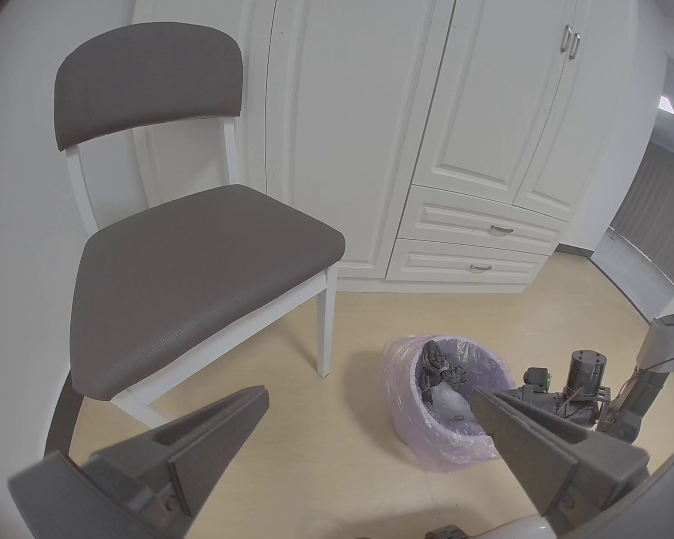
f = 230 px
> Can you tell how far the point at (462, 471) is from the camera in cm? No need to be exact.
38 centimeters.
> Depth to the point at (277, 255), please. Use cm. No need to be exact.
30 centimeters.
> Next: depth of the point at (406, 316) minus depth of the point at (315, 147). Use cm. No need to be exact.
26 centimeters.
